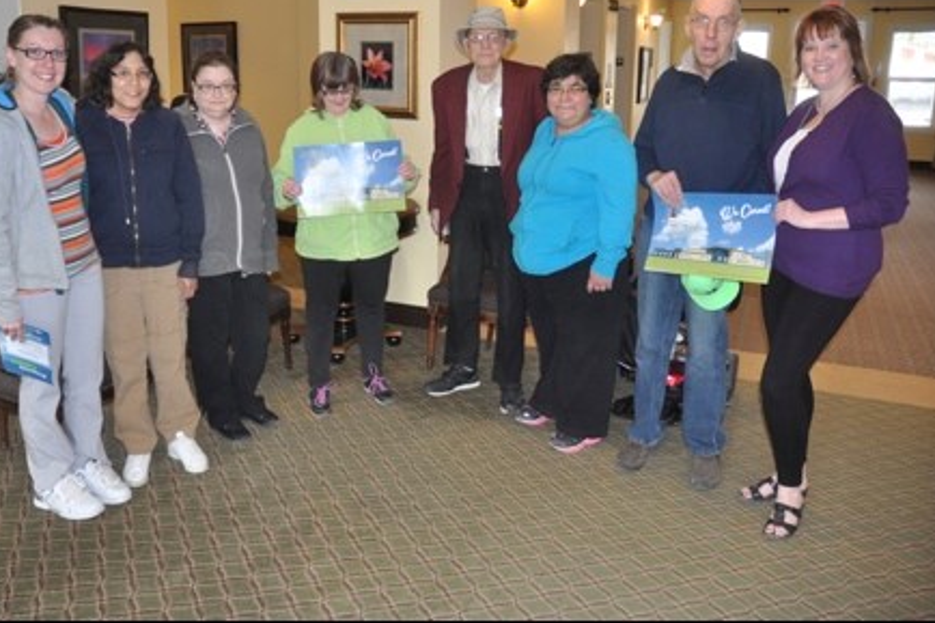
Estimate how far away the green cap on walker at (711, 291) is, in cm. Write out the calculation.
Edges: (681, 282), (741, 291)
Physical size ≈ 20.0 cm
Size in pixels = √((741 − 681)² + (291 − 282)²) = 61 px
Focal length ≈ 830 px
Distance from the camera = focal length × physical size ÷ size in pixels = 830 × 20.0 ÷ 61 = 272.1 cm
